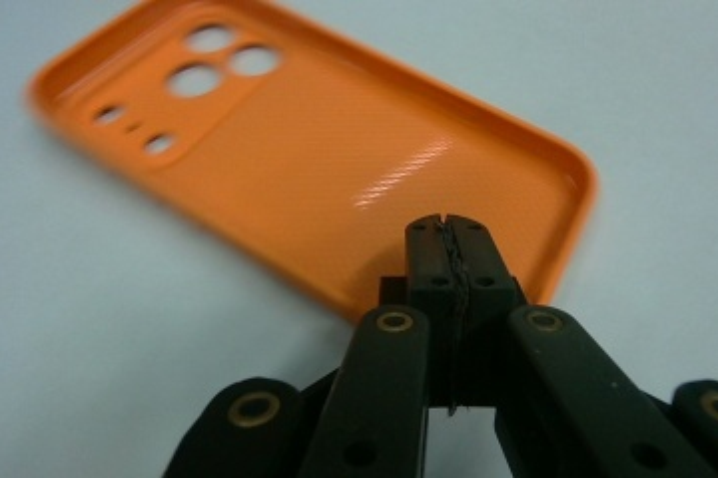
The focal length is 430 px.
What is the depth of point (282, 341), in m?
0.10
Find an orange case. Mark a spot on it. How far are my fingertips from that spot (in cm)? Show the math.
Where the fingertips would meet: at (439, 268), depth ≈ 11.4 cm
Orange case: at (330, 148), depth ≈ 13.1 cm
Ahead = object depth - fingertip depth = 13.1 - 11.4 = 1.7 cm
Right of the fingertips ≈ -3.2 cm
Down from the fingertips ≈ -3.5 cm
Distance = √(ahead² + right² + down²) = √(1.7² + (-3.2)² + (-3.5)²) = 5.0 cm
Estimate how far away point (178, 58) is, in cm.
14.4
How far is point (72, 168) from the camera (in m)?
0.12
